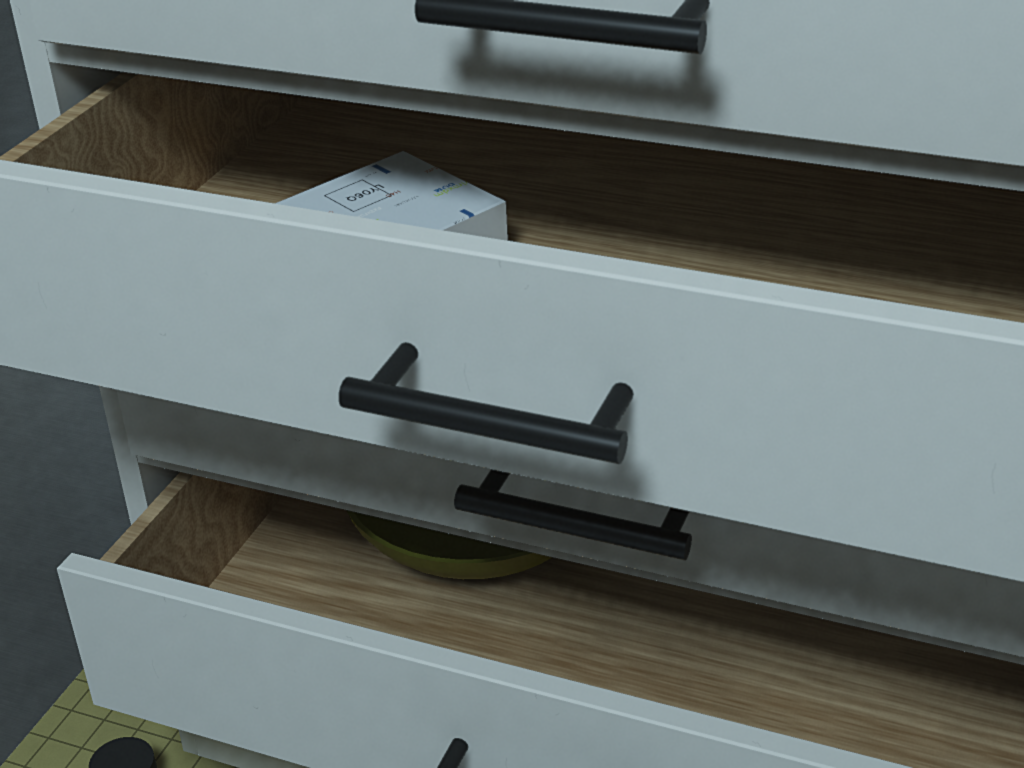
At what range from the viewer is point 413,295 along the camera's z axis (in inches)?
21.42

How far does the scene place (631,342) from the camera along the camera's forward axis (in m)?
0.520

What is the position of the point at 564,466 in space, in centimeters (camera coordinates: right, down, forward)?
(1.9, 3.0, 56.1)

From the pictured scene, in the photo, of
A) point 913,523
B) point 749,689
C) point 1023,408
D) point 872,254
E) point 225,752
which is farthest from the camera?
point 225,752

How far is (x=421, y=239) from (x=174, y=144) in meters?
0.255

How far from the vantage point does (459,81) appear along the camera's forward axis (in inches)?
23.10

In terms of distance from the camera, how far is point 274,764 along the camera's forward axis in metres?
0.873

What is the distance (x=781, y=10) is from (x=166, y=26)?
249mm

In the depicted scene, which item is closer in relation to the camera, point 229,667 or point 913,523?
point 913,523

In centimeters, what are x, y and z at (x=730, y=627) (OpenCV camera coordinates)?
(11.3, 12.6, 80.9)

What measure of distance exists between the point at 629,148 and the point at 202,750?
417 millimetres

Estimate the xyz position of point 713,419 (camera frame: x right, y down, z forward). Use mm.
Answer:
(68, 12, 524)

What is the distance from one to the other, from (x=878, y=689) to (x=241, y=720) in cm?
31.0

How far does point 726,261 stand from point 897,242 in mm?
78

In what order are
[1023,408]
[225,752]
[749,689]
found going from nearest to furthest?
[1023,408] < [749,689] < [225,752]

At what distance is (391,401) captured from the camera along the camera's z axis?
0.528 metres

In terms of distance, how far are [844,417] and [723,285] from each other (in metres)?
0.058

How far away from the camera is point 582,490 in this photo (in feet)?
2.215

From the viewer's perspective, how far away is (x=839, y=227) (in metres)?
0.711

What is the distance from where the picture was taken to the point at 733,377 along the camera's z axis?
0.512 m

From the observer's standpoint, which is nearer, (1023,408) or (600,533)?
(1023,408)

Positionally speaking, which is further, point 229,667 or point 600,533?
point 229,667

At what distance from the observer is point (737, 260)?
2.265 feet
